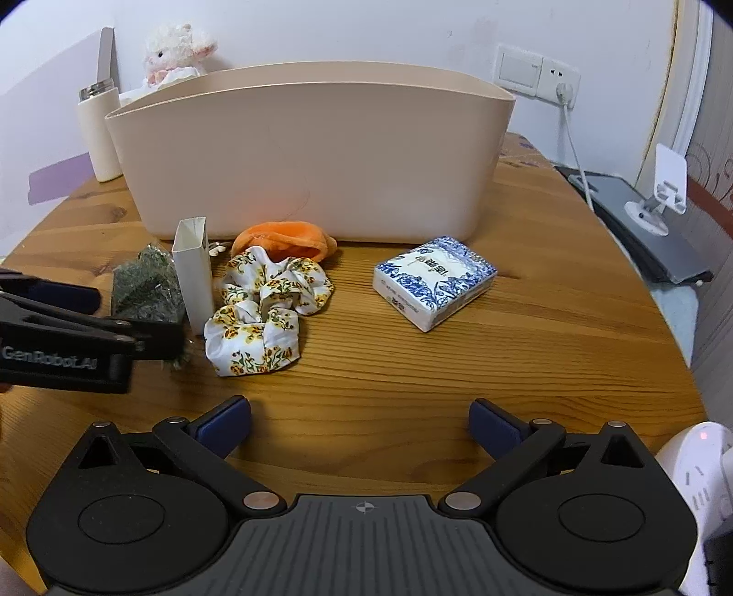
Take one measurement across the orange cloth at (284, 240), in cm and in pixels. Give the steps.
True size: about 6.5 cm
Edge pixels: (234, 240), (336, 241)
Size in the image = sqrt((336 - 234)^2 + (241 - 240)^2) = 102 px
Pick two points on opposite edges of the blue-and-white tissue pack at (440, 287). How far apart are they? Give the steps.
True size: about 4.6 cm
Edge pixels: (413, 248), (457, 311)
Size in the image = sqrt((457 - 413)^2 + (311 - 248)^2) = 77 px
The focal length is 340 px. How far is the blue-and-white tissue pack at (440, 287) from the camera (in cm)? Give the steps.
Depth = focal length * true size / size in the image = 340 * 4.6 / 77 = 20.3 cm
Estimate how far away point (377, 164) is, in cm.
18.7
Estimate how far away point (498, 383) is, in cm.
16.8
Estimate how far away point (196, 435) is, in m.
0.088
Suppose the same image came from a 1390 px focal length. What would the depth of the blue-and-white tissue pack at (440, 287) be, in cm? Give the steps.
Depth = focal length * true size / size in the image = 1390 * 4.6 / 77 = 83.0 cm
